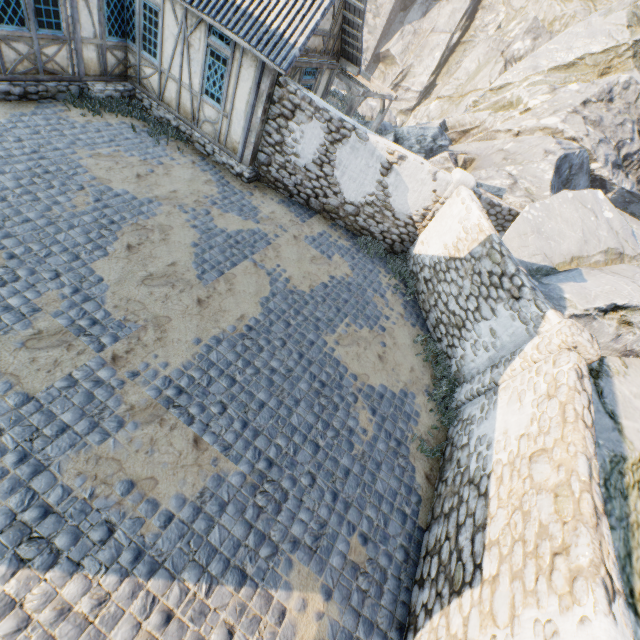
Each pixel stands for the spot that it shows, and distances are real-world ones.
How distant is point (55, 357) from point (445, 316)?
880cm

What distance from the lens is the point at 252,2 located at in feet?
26.0

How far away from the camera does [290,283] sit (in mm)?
8414

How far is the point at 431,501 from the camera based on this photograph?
6.23 meters

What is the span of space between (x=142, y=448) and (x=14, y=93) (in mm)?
10063

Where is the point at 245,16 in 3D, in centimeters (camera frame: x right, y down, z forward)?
(-185, -754, 795)

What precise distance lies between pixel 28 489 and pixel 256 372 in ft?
11.7

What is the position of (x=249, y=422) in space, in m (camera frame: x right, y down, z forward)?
(-1.27, 1.84, 5.74)

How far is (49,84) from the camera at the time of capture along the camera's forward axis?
888cm

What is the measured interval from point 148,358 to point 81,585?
3.13 m

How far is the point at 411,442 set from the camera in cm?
688

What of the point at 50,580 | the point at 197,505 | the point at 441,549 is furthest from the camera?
the point at 441,549

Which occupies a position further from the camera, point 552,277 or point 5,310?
point 552,277

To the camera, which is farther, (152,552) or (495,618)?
(152,552)

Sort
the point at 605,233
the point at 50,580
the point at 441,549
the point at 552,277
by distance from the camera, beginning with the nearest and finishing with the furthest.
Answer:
the point at 50,580 < the point at 441,549 < the point at 552,277 < the point at 605,233

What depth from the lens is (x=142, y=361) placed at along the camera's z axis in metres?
5.64

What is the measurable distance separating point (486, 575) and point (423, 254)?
840 centimetres

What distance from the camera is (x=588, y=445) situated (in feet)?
14.4

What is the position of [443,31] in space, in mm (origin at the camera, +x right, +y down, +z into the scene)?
(11789, -27540, 30547)

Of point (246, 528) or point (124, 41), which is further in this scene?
point (124, 41)

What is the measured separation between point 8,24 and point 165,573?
12.1m

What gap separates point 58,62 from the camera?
884 cm

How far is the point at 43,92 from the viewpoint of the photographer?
348 inches
